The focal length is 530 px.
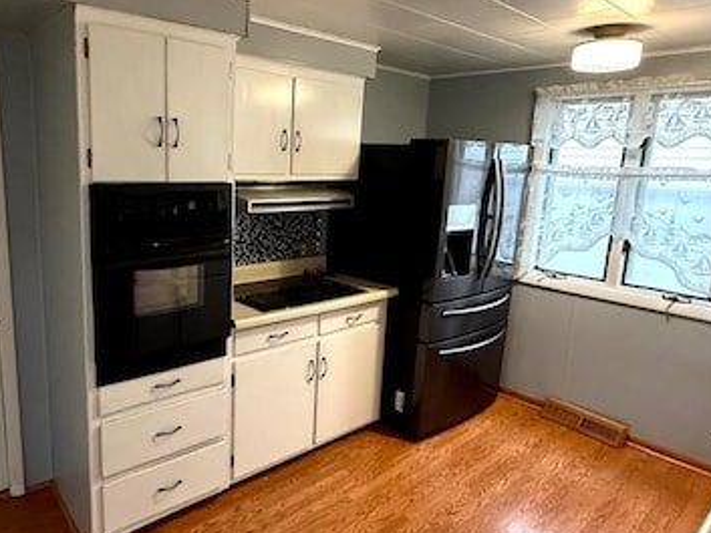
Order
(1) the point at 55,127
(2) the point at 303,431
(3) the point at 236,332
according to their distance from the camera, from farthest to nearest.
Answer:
(2) the point at 303,431 → (3) the point at 236,332 → (1) the point at 55,127

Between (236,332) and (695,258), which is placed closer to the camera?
(236,332)

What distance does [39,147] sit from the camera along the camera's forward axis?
6.64 feet

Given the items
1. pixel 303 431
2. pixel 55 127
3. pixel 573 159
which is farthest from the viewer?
pixel 573 159

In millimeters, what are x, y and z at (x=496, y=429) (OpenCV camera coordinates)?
(802, 981, 3404)

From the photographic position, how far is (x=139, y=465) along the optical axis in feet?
6.71

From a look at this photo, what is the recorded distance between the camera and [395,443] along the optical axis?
3.11 meters

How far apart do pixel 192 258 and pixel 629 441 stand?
278 centimetres

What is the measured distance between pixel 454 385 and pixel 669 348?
115 cm

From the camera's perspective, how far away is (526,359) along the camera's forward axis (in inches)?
148

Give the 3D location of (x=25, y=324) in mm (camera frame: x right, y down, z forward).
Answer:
(-1492, 264, 2163)

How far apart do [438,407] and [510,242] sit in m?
1.12

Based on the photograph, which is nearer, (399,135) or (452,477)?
(452,477)

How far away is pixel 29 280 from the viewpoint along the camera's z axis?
2.15 m

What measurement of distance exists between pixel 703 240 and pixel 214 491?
9.25 feet

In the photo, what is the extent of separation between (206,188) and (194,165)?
0.10 metres

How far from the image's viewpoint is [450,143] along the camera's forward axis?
282 cm

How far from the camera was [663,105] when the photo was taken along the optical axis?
10.4 feet

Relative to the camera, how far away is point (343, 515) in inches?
95.8

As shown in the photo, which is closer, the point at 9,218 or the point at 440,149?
the point at 9,218

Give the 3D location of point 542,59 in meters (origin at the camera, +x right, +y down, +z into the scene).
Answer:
(1.08, -1.26, 3.40)

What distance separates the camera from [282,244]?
10.3 ft

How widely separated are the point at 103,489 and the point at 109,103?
4.82ft
